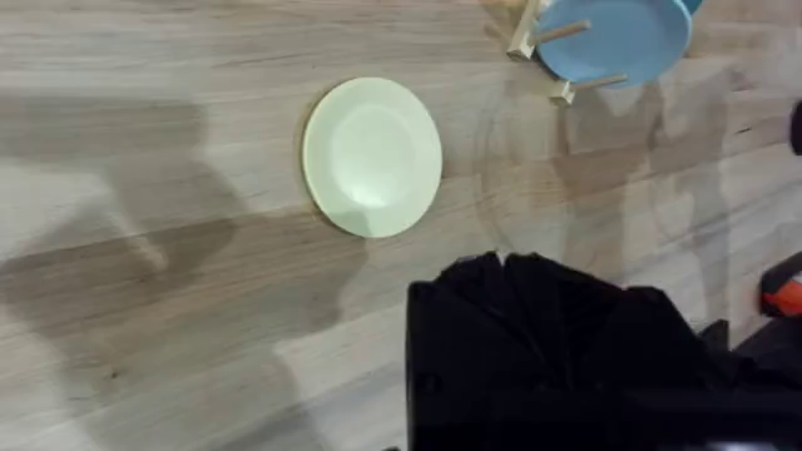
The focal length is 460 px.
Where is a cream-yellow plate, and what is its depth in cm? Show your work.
Pixel: (371, 139)
Edge pixels: (372, 78), (372, 237)
Apparent span = 237 - 78 = 159 px
True span: about 11.4 cm
Distance from the camera = focal length * true span / apparent span = 460 * 11.4 / 159 = 33.0 cm
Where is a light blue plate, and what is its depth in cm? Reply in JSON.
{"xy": [633, 44], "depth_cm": 37.0}
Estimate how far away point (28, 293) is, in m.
0.234
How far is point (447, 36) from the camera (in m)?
0.366
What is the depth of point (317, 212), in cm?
31.8
